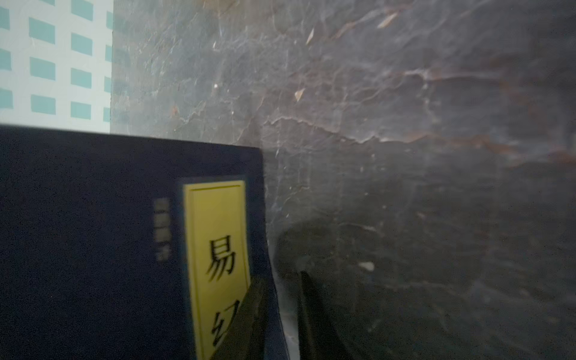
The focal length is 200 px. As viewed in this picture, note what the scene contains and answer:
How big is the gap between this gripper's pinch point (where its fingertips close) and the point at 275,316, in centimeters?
2.3

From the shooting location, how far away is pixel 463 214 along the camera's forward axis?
0.059 metres

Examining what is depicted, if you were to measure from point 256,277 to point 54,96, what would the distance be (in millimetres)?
551

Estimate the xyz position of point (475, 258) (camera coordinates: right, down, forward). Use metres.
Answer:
(0.055, 0.023, 0.058)

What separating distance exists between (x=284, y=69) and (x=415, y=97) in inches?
2.45

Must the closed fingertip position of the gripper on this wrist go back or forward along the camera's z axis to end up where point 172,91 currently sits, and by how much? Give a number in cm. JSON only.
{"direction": "forward", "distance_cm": 9.4}

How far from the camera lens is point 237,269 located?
0.090 metres

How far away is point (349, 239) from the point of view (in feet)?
0.270

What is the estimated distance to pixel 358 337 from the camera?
80 mm

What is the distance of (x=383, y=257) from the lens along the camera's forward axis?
74 millimetres

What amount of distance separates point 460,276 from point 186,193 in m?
0.093

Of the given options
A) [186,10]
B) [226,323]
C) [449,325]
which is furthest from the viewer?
[186,10]

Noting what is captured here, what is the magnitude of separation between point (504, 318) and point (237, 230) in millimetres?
90

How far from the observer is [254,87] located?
118mm

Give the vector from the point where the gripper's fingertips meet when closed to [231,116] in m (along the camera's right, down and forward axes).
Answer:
(-0.033, -0.085, 0.038)

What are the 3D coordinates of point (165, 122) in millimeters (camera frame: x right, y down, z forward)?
(-117, -46, 200)

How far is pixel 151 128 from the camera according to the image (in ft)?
0.753

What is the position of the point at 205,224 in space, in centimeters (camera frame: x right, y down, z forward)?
(-3.1, 1.9, 7.9)

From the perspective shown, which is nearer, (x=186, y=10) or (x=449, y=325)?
(x=449, y=325)

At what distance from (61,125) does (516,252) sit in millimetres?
625

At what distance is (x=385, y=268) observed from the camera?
0.074 metres

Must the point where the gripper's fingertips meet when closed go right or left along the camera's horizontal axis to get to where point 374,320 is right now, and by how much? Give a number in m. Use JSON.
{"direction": "right", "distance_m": 0.036}

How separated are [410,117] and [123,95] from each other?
15.72 inches

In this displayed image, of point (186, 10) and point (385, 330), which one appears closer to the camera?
point (385, 330)

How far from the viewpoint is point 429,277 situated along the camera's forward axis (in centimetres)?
6.5

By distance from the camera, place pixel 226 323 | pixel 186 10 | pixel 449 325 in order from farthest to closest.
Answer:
pixel 186 10 > pixel 226 323 > pixel 449 325
